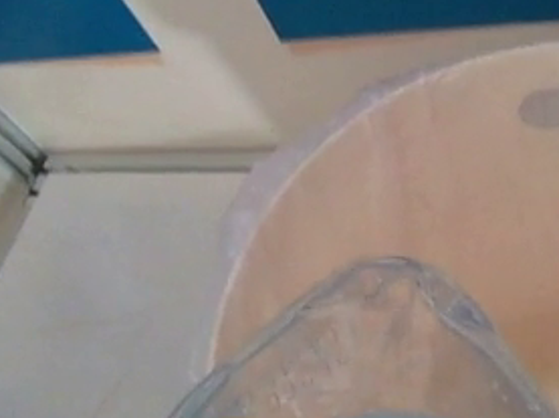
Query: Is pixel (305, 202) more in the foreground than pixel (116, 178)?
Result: yep
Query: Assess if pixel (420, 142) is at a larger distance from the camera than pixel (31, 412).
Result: nope
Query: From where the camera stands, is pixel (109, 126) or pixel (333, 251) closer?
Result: I'd say pixel (333, 251).
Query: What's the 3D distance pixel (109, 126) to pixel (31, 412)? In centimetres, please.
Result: Close to 30.3 cm.
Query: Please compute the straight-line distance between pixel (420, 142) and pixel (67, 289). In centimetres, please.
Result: Close to 54.2 cm.
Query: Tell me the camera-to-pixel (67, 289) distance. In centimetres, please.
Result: The camera is 80.4 cm from pixel (67, 289).
